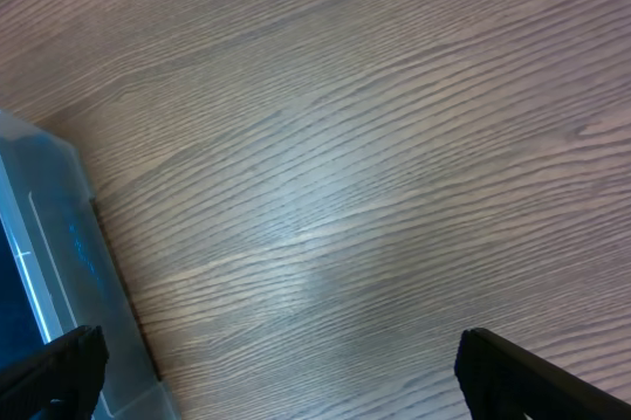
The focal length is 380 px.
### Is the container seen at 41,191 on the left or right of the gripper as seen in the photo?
Left.

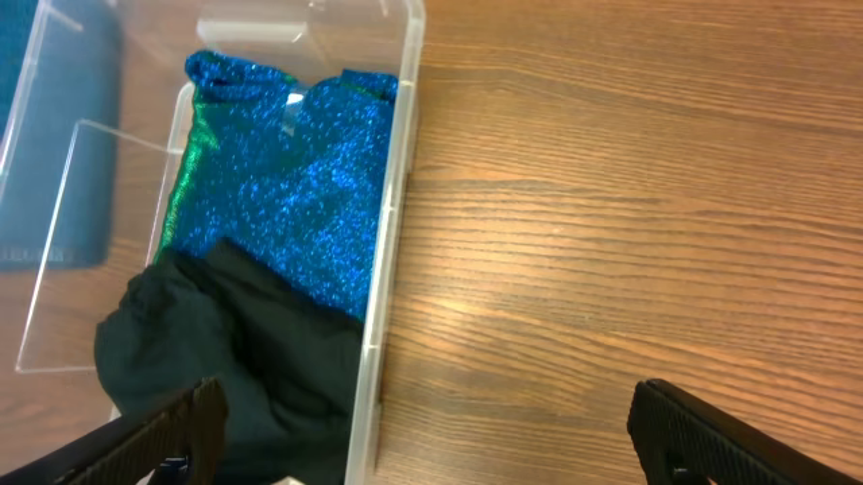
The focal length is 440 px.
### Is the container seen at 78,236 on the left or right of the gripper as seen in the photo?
Left.

